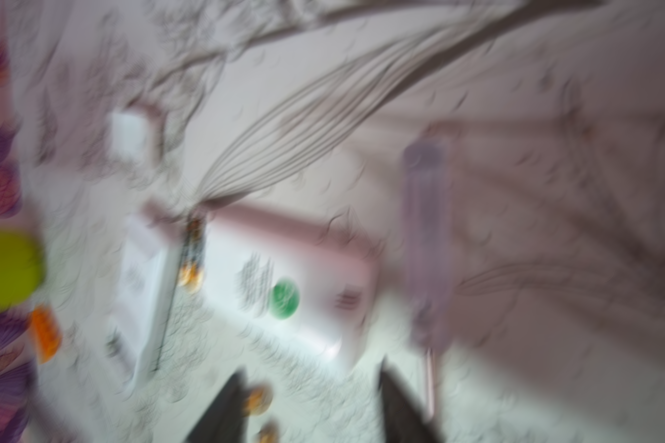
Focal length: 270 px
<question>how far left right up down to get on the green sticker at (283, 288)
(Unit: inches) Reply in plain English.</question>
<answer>Relative to where the gripper currently aims, the green sticker at (283, 288) lies 0.5 inches to the left and 0.3 inches up.</answer>
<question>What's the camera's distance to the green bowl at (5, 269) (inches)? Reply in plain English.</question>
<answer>The photo places the green bowl at (5, 269) at a depth of 13.1 inches.</answer>
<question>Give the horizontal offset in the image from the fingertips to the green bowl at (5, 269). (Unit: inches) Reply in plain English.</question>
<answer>The lateral move that lines the hand up with the green bowl at (5, 269) is 14.7 inches to the left.</answer>
